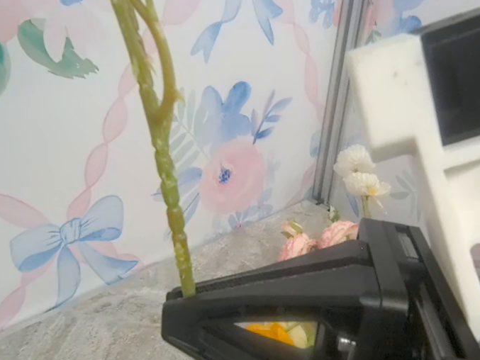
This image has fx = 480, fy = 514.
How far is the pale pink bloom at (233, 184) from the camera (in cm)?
80.7
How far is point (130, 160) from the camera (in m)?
0.61
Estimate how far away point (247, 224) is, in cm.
84.6
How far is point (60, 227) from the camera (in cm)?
57.5
